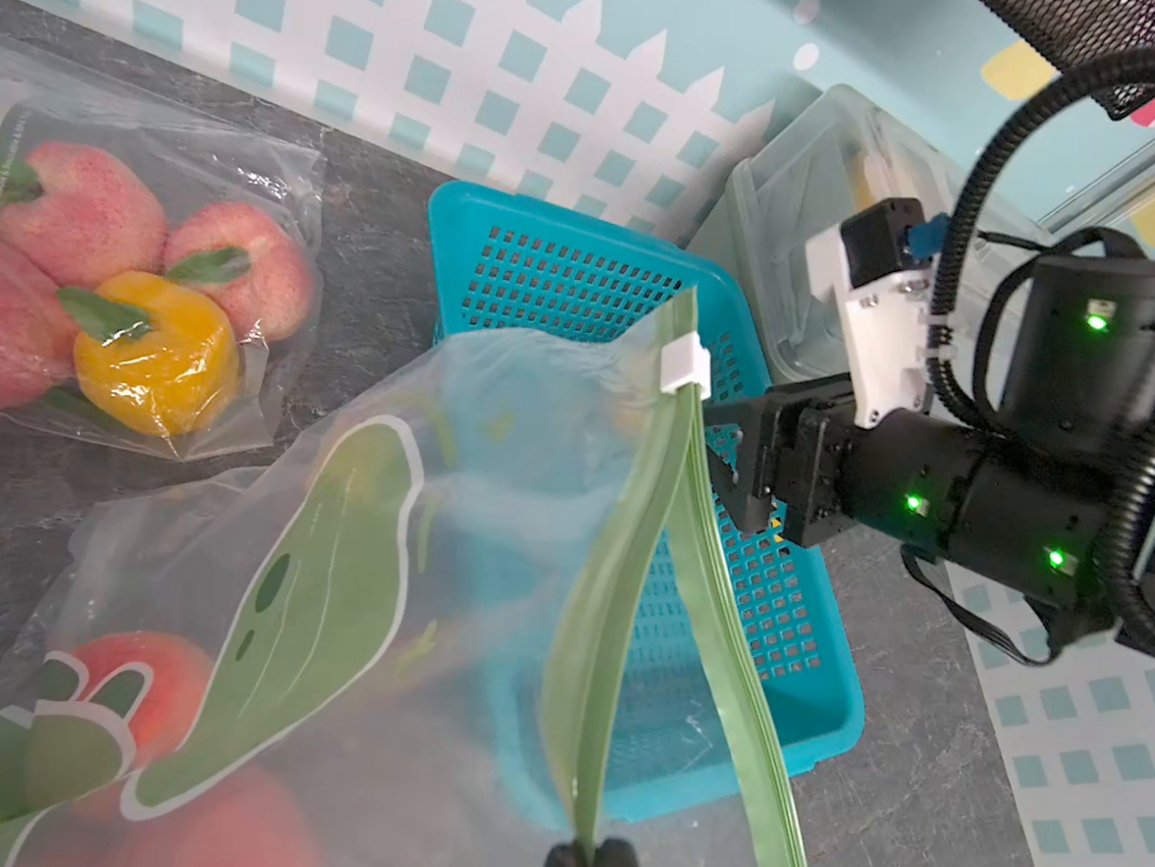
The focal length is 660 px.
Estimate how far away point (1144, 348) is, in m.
0.194
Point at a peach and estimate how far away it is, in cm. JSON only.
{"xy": [91, 225], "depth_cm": 32.3}
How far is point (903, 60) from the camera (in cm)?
57.1
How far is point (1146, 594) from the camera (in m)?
0.201
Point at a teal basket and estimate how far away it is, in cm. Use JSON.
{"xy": [536, 266], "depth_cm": 46.0}
